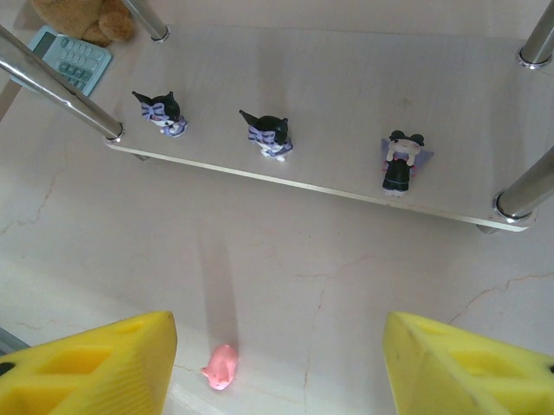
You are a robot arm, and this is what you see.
Q1. To set a cup down as far from the dark purple-black figurine at pixel column 404, row 156 as possible, which side of the image should it go on, right or left?
A1. left

Q2. Which direction should a lid resting on the dark purple-black figurine at pixel column 404, row 156 be shifted in the image to cover the pig at pixel column 220, row 369 instead, right or left?
A2. left

